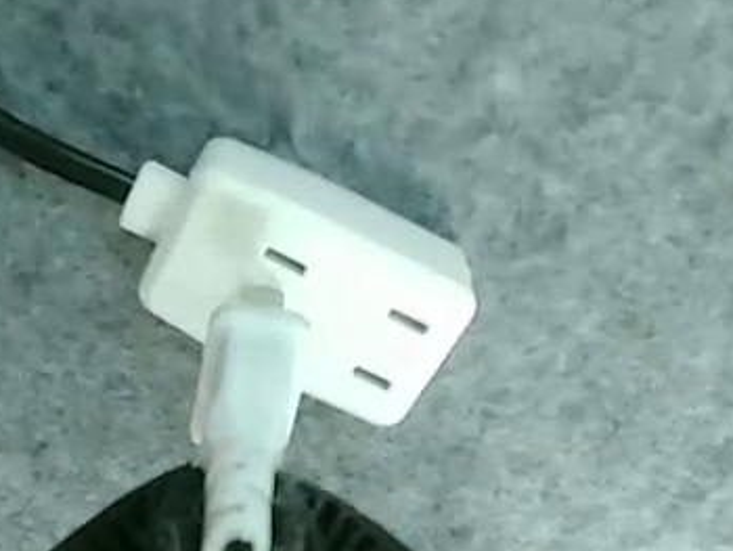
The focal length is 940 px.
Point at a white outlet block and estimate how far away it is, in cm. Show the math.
Location: (382, 290)
Endpoints: (131, 195), (449, 351)
Apparent size = √((449 − 131)² + (351 − 195)²) = 354 px
True size ≈ 5.3 cm
Depth = focal length × true size / apparent size = 940 × 5.3 / 354 = 14.1 cm
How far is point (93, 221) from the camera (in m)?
0.15
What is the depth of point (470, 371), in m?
0.17
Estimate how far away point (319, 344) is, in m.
0.14
